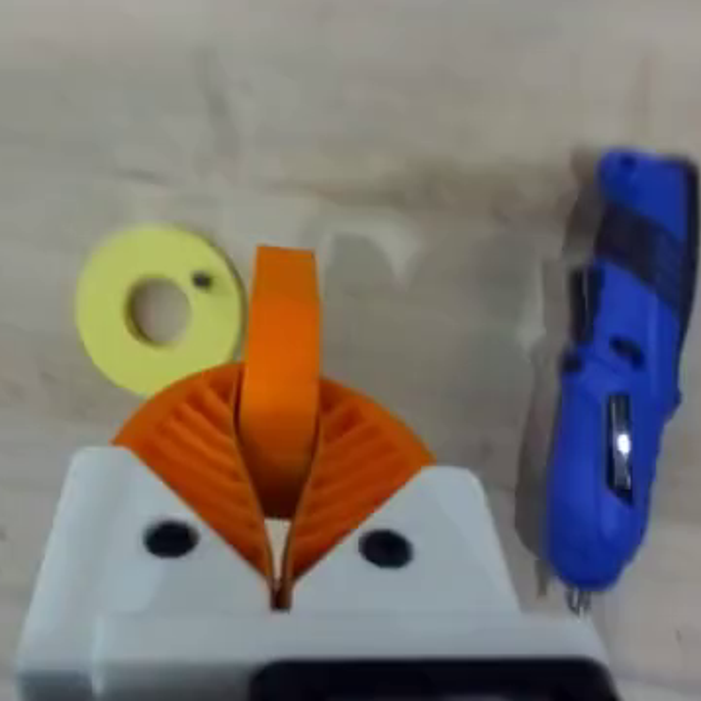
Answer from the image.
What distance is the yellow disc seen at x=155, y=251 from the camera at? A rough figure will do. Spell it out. thirty-eight centimetres
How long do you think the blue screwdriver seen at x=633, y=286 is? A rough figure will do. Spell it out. twenty-one centimetres
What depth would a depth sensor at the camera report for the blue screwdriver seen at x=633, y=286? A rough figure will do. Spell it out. thirty-three centimetres
